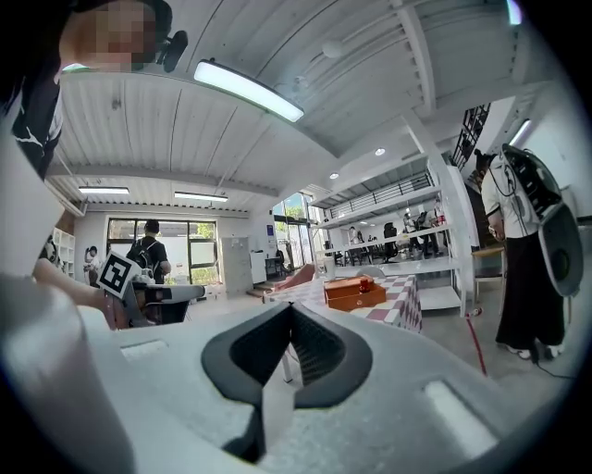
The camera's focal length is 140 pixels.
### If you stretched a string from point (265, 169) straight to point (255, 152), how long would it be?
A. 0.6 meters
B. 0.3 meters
A

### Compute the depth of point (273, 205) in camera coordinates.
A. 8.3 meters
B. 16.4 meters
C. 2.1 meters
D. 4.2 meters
D

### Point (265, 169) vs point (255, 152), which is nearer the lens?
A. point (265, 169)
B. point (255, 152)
B

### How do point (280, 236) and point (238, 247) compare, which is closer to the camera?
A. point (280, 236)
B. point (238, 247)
B

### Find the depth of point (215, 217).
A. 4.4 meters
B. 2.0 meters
A

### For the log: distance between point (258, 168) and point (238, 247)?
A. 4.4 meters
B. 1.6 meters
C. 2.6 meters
C

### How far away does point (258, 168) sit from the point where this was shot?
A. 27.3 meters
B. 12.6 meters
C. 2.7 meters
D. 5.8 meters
C

